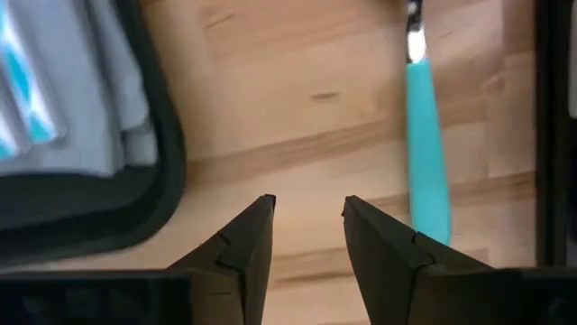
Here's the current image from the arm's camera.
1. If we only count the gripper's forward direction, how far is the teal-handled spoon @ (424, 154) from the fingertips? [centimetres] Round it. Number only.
4
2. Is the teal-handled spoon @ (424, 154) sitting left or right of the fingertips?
right
